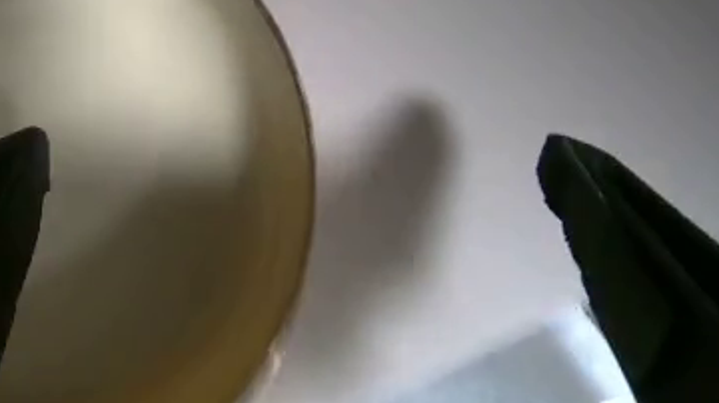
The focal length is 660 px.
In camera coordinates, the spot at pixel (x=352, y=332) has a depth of 0.19 metres.
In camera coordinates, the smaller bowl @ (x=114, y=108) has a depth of 0.17 metres.
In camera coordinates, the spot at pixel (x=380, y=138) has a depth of 0.19 metres.
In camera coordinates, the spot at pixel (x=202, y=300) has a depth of 0.17 metres.
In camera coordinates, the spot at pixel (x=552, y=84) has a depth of 0.19 metres.
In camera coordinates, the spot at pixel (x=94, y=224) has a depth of 0.17 metres.
